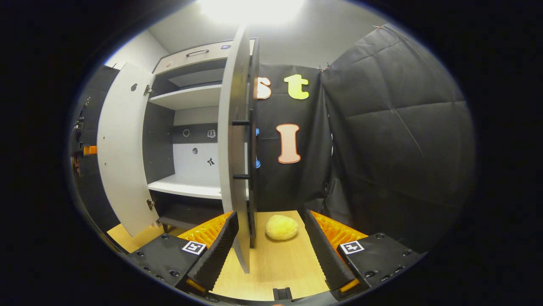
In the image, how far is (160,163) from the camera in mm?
404

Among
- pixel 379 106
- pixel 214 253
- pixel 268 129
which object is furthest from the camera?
pixel 268 129

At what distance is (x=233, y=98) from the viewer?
0.165 m

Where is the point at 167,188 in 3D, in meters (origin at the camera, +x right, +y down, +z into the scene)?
(-0.355, 0.122, 0.350)

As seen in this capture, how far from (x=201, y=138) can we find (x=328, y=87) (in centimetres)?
74.2

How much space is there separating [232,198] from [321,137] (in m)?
0.685

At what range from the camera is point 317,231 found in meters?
0.098

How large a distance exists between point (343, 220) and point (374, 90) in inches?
27.55

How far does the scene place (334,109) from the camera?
64.5 centimetres

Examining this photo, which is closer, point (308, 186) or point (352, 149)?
point (352, 149)

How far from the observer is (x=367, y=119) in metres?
0.406

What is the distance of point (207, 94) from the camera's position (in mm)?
340

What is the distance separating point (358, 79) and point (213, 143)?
2.244 feet

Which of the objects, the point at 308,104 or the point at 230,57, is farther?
the point at 308,104

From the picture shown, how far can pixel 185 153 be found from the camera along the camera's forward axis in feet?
1.628

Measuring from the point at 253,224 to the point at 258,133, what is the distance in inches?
20.02

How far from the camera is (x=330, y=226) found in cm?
10.0

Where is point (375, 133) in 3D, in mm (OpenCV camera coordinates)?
(367, -93, 377)

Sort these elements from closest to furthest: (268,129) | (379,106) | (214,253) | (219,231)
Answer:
(214,253)
(219,231)
(379,106)
(268,129)

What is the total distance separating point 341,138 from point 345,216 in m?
0.459

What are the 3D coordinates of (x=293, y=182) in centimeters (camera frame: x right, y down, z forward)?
(11.8, 16.7, 73.9)

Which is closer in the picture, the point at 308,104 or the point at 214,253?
the point at 214,253

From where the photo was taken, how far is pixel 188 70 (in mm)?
326
